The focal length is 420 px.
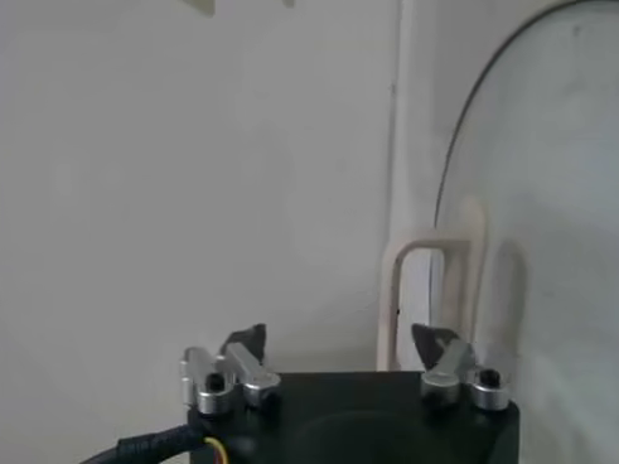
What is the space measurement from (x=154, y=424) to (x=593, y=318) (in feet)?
2.45

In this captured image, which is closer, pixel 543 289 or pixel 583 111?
pixel 583 111

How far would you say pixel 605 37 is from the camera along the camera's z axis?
152mm

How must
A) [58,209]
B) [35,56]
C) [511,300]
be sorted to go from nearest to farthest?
[511,300] → [35,56] → [58,209]

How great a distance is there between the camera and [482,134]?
259mm

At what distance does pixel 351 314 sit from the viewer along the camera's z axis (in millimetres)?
650

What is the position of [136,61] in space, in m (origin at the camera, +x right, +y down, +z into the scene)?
(-0.234, -0.231, 0.565)

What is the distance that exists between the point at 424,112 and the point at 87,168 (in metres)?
0.48

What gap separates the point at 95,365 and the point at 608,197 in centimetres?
75.4

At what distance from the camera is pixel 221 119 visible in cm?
58.8

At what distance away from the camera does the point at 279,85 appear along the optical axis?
574mm

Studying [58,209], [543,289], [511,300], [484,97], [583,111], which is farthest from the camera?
[58,209]

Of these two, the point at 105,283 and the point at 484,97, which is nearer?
the point at 484,97

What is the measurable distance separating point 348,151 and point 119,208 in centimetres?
35.0

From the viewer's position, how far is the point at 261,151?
59.7 cm

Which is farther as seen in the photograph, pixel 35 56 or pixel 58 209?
pixel 58 209

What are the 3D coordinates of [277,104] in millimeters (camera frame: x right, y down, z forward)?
(-44, -178, 580)

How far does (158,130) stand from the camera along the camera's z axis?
59.2 centimetres

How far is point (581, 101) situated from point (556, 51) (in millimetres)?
32

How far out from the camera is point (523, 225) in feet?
0.69

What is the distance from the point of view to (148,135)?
23.38 inches

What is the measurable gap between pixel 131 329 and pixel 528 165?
2.122ft

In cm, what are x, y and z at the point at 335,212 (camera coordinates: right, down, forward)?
(3.9, -2.9, 61.4)
